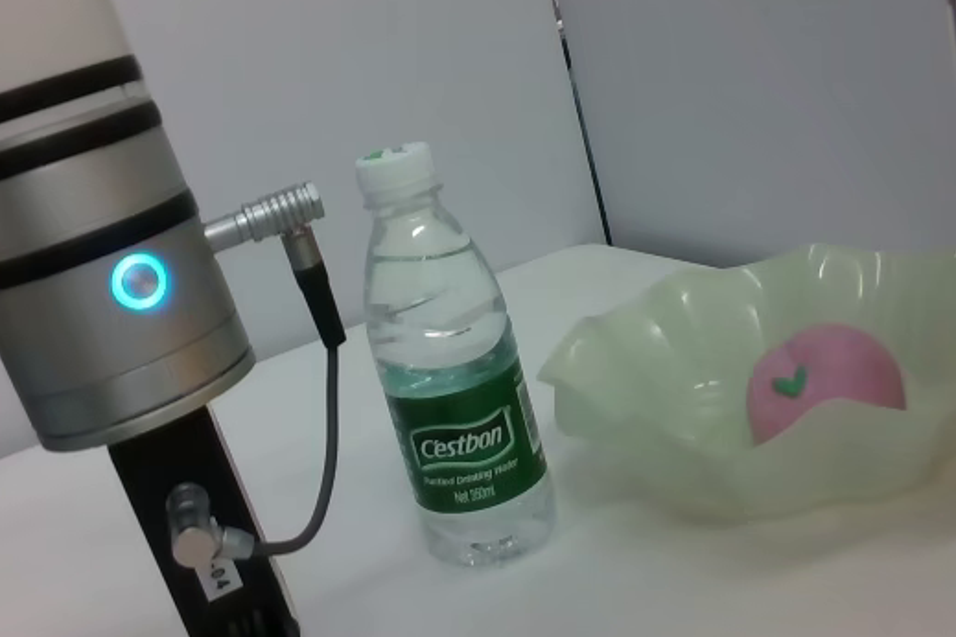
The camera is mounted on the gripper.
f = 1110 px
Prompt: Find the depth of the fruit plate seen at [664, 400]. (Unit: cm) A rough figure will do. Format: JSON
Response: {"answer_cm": 55}

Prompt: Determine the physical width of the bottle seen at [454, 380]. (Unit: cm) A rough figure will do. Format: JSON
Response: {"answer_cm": 6}

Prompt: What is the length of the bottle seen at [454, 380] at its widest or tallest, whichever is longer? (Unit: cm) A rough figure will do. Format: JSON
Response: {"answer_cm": 18}

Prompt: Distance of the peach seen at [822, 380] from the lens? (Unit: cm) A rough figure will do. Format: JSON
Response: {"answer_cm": 47}

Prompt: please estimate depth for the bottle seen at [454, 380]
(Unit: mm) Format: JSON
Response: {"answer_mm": 447}

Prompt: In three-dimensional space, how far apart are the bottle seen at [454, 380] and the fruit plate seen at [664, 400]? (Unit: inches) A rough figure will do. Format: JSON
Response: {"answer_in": 6}

